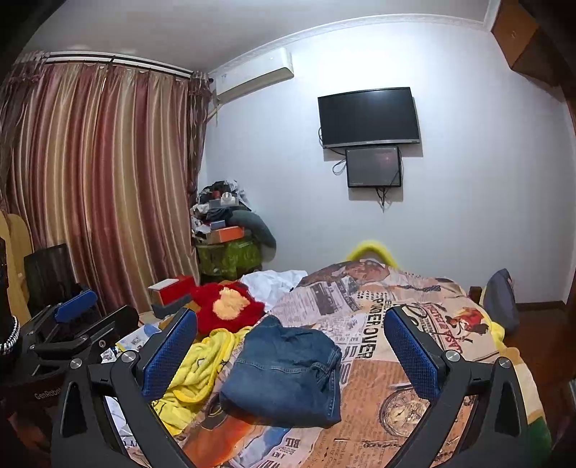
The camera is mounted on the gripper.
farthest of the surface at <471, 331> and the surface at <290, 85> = surface at <290, 85>
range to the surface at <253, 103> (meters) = 1.85
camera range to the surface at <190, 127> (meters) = 1.93
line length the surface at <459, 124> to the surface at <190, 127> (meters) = 2.46
